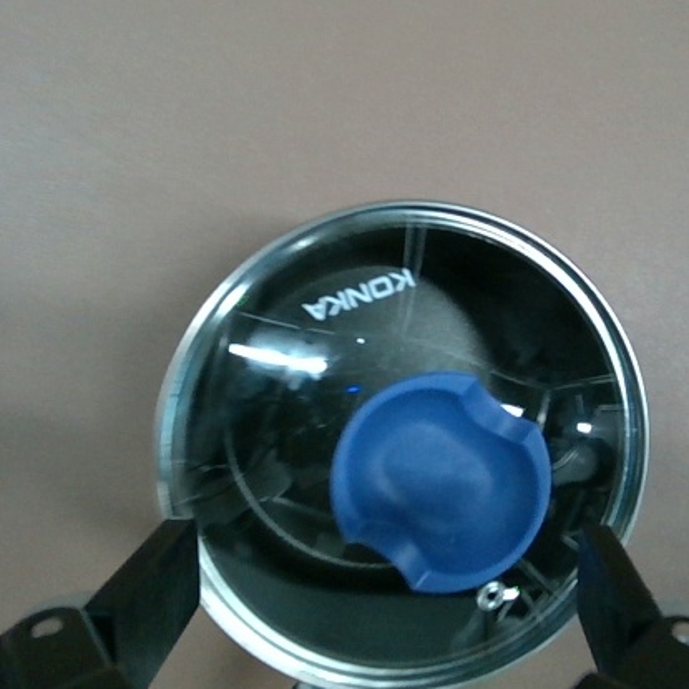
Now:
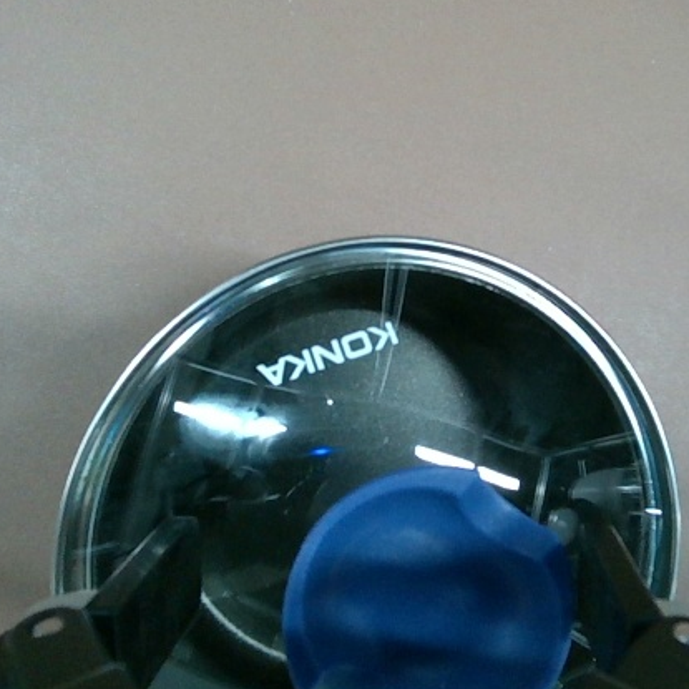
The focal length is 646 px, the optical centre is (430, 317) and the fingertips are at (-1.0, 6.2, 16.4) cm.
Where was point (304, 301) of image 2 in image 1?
[338, 256]
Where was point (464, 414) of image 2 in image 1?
[475, 352]
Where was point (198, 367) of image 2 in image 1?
[250, 316]
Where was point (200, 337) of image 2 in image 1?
[252, 291]
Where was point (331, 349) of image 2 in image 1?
[360, 291]
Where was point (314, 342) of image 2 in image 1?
[347, 286]
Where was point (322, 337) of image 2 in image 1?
[353, 282]
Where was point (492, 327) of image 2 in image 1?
[496, 279]
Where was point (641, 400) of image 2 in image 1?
[615, 335]
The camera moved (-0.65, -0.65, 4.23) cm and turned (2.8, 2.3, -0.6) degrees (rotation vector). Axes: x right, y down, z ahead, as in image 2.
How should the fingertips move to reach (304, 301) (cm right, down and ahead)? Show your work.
Match in image 1: (338, 256)
Lens distortion: small
Corrected for the turn = (338, 256) rotated by (-2.8, -2.3, 0.6) degrees = (312, 286)
Parallax in y = 286 - 301 = -15 px
Pixels from centre = 286 - 317 = -31 px
Depth = (focal length * move down - pixels from centre * move ahead) / parallax = (646 * (-0.65) - (-31) * 4.23) / (-15) = (-419.9 - (-131.13)) / (-15) = -288.77 / (-15) = 19.3 cm
Right of the camera = (x - centre x) * depth / focal length = (304 - 430) * 19.3 / 646 = -3.8 cm
Down from the camera = (y - centre y) * depth / focal length = (301 - 317) * 19.3 / 646 = -0.5 cm
From the fingertips = (right, down, depth) - fingertips = (-3.8, -0.5, 19.3) - (-1.0, 6.2, 16.4) = (-2.8, -6.7, 2.9) cm
Between the fingers? no
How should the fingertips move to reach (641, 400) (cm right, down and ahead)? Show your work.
Match in image 1: (615, 335)
Lens distortion: small
Corrected for the turn = (615, 335) rotated by (-2.8, -2.3, 0.6) degrees = (587, 368)
Parallax in x = 587 - 641 = -54 px
Pixels from centre = 587 - 430 = 157 px
Depth = (focal length * move right - pixels from centre * move ahead) / parallax = (646 * (-0.65) - 157 * 4.23) / (-54) = (-419.9 - 664.11) / (-54) = -1084.01 / (-54) = 20.1 cm
Right of the camera = (x - centre x) * depth / focal length = (641 - 430) * 20.1 / 646 = 6.6 cm
Down from the camera = (y - centre y) * depth / focal length = (400 - 317) * 20.1 / 646 = 2.6 cm
From the fingertips = (right, down, depth) - fingertips = (6.6, 2.6, 20.1) - (-1.0, 6.2, 16.4) = (7.6, -3.6, 3.7) cm
Between the fingers? no
